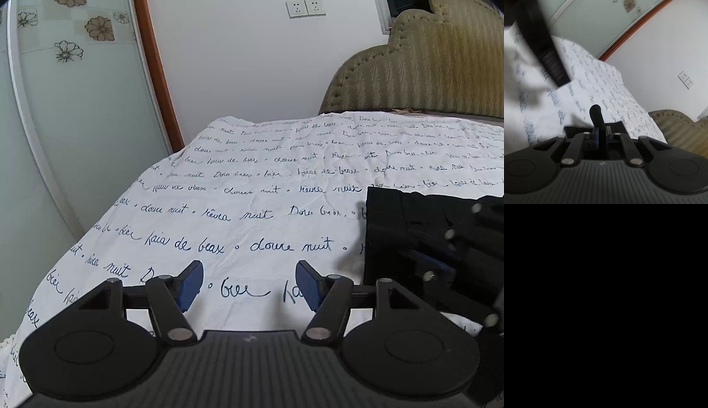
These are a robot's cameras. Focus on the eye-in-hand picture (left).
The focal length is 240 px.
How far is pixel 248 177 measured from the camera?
44.1 centimetres

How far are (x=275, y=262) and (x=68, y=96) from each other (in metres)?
0.841

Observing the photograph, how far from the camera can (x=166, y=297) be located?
3.26 inches

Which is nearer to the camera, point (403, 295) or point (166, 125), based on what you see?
point (403, 295)

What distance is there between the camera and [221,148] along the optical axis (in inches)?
23.73

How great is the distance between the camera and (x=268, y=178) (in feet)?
1.380

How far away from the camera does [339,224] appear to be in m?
0.285

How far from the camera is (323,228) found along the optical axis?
0.285 metres

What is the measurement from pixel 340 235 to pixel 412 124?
545 mm

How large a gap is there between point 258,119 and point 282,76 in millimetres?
257

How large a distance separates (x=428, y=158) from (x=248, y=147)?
16.90 inches

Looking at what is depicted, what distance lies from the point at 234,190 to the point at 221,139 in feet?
0.975

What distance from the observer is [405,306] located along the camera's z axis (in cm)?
7.0

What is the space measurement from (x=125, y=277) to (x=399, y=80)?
1.252m

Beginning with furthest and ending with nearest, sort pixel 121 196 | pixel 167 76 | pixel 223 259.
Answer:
1. pixel 167 76
2. pixel 121 196
3. pixel 223 259

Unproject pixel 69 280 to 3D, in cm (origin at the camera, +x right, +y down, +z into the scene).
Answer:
(-26.0, 10.3, 25.5)

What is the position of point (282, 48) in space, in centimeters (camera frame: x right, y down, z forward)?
(15.5, -75.1, 90.3)

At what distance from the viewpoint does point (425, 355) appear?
40 mm

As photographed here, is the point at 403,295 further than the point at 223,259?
No

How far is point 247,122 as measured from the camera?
29.77 inches

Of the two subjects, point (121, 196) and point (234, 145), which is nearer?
point (121, 196)

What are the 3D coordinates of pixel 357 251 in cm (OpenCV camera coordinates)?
(12.0, 4.8, 24.0)

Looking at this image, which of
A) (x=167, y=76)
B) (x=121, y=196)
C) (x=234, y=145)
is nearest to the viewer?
(x=121, y=196)
